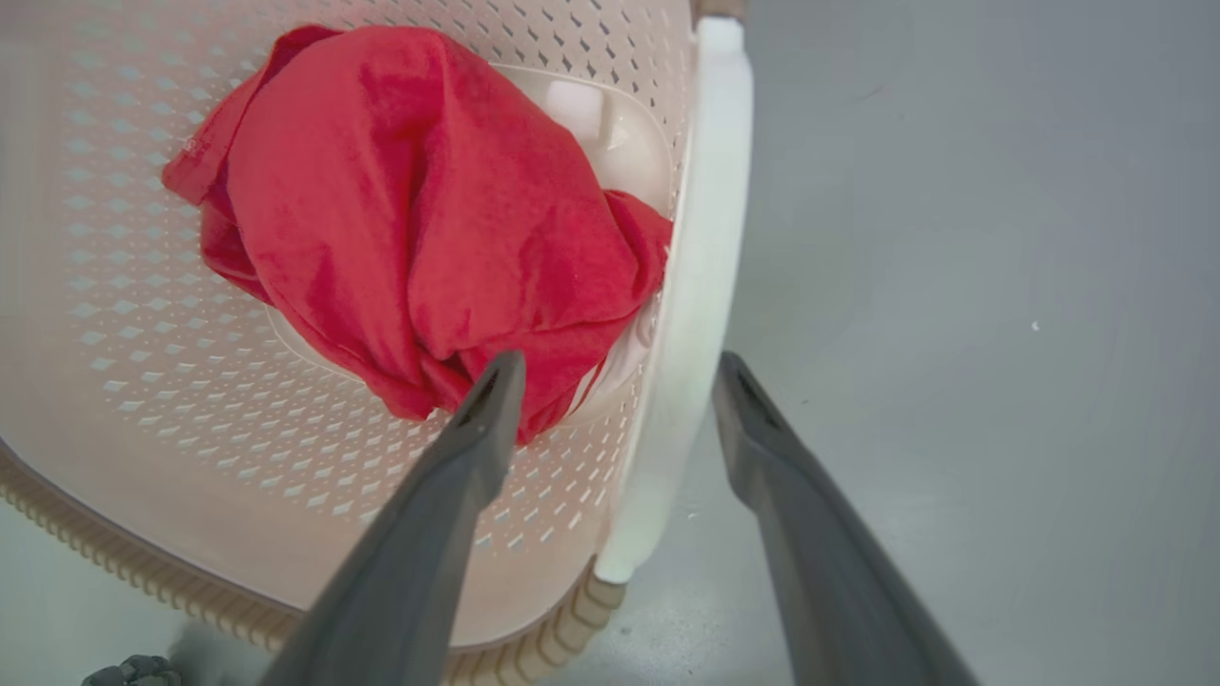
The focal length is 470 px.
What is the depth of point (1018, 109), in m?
0.21
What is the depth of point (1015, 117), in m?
0.21
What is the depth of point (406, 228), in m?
0.21
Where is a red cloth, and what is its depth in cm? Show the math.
Location: (413, 220)
Edge pixels: (317, 350), (522, 93)
Size in pixels = sqrt((522 - 317)^2 + (350 - 93)^2) = 329 px
Physical size: about 14.5 cm
Distance from the camera = focal length * physical size / size in pixels = 470 * 14.5 / 329 = 20.7 cm
